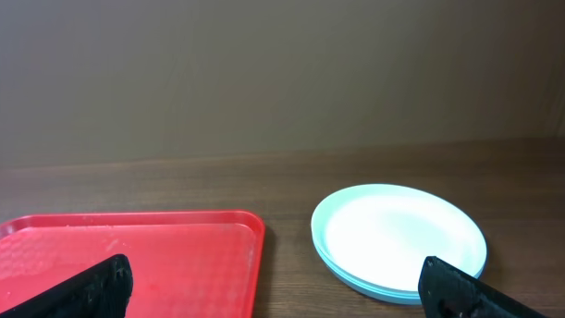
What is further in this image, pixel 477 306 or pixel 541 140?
pixel 541 140

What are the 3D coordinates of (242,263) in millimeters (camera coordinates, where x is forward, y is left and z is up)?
(351, 47, -123)

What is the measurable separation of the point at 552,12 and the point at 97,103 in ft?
2.747

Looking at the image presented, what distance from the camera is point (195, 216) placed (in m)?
0.428

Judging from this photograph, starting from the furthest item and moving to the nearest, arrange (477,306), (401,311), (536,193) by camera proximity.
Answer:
(536,193)
(401,311)
(477,306)

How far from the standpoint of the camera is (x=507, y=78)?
556 mm

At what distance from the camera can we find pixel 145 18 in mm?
523

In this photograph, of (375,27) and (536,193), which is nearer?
(536,193)

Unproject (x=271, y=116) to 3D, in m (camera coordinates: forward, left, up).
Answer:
(0.599, 0.022, 0.086)

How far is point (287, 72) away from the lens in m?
0.560

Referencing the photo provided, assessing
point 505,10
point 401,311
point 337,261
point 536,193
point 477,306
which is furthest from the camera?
point 505,10

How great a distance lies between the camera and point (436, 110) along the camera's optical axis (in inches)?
23.08

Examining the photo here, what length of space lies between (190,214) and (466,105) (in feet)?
1.779

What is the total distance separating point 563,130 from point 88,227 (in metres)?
0.869

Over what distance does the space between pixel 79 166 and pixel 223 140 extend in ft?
1.089

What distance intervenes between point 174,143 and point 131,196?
0.156 meters

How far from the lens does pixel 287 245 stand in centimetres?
37.8

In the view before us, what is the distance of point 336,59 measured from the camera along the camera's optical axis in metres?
0.548

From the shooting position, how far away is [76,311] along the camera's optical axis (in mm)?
68

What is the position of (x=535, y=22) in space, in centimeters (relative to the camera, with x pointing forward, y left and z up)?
(51.4, -42.9, 23.1)

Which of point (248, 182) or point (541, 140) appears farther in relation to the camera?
point (541, 140)

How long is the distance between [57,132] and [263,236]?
21.35 inches

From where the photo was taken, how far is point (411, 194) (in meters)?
0.415
